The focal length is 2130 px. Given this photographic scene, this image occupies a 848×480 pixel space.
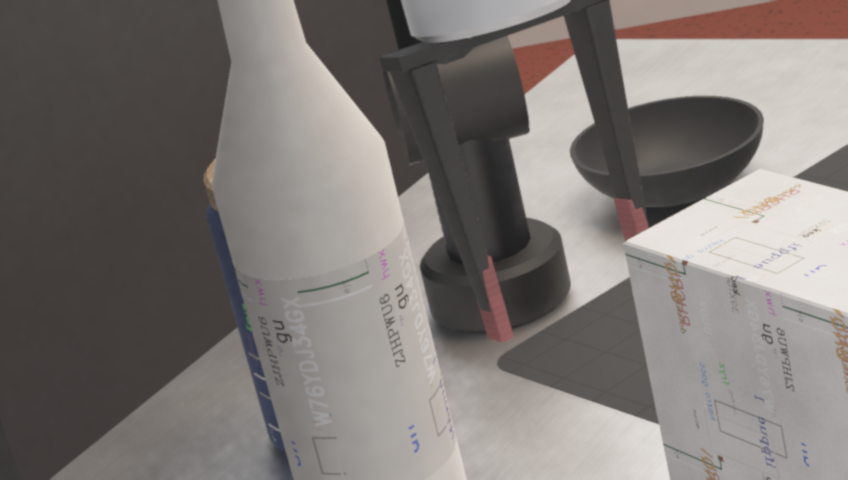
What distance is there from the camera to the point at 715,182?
47.76 inches

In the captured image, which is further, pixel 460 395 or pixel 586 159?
pixel 586 159

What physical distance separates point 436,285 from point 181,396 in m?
0.151

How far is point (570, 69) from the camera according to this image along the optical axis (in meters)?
1.488

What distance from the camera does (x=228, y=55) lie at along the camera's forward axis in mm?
1480

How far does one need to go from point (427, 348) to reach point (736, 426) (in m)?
0.269

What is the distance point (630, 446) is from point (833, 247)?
0.363 m

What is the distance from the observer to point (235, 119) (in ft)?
2.900

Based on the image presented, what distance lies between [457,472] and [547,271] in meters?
0.207

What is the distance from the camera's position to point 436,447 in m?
0.941

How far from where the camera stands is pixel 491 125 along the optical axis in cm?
110.6

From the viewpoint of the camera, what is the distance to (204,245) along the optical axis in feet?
4.823

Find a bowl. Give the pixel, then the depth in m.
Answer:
(678, 146), 1.296 m

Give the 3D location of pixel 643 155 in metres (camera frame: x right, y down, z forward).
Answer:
(0.133, -0.051, 1.296)

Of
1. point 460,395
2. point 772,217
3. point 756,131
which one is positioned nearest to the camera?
point 772,217

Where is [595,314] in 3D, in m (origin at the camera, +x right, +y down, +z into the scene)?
(0.091, 0.040, 1.136)

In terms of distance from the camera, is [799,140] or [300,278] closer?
[300,278]

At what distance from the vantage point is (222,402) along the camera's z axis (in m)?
1.139
